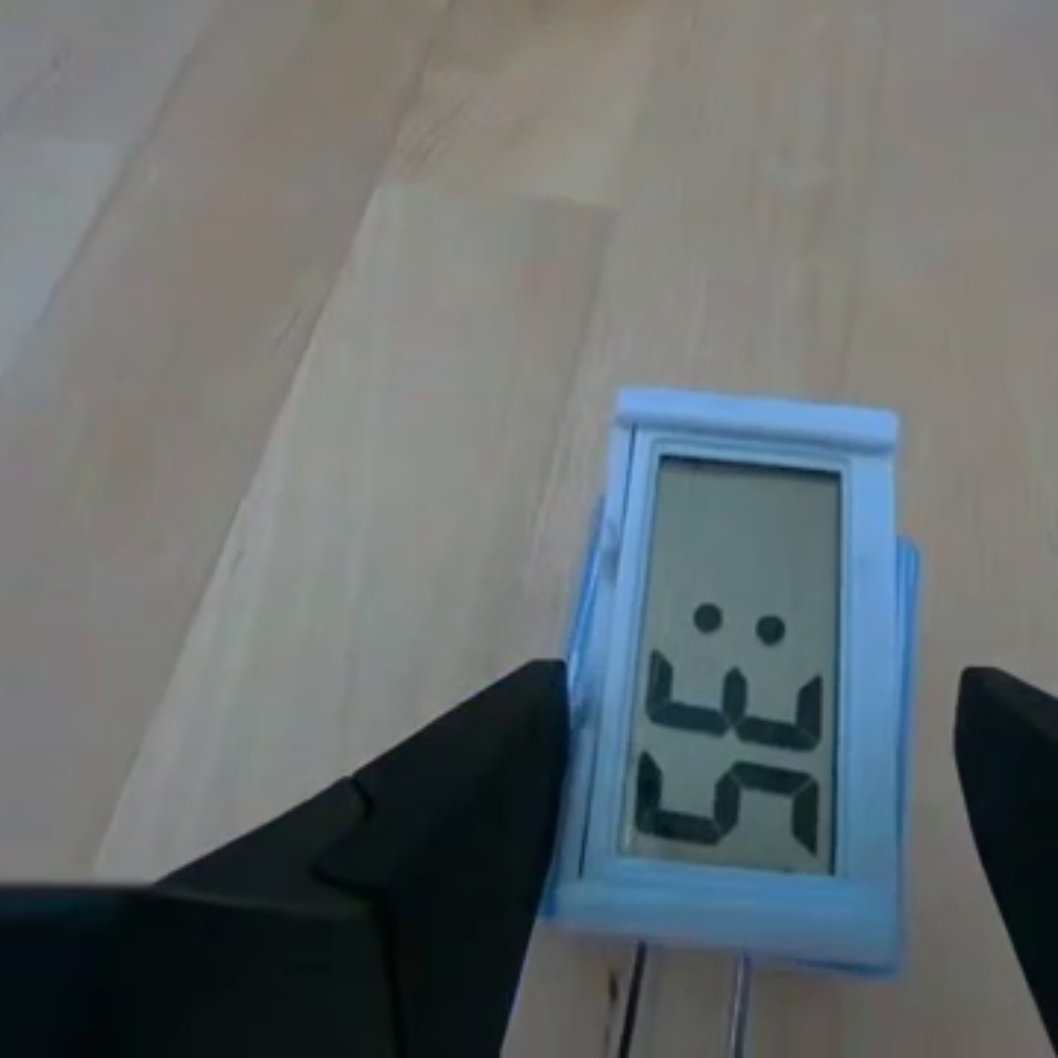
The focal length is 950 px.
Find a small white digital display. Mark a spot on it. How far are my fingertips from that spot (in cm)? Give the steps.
Where the fingertips would meet: pixel (758, 704), depth ≈ 11.0 cm
Small white digital display: pixel (730, 794), depth ≈ 9.8 cm
Ahead = object depth − fingertip depth = 9.8 − 11.0 = -1.2 cm
Right of the fingertips ≈ -0.4 cm
Down from the fingertips ≈ 0.8 cm
Total distance = √(ahead² + right² + down²) = √((-1.2)² + (-0.4)² + 0.8²) = 1.5 cm
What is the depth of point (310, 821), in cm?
6.7
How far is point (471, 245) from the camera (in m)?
0.175
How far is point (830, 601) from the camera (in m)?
0.108
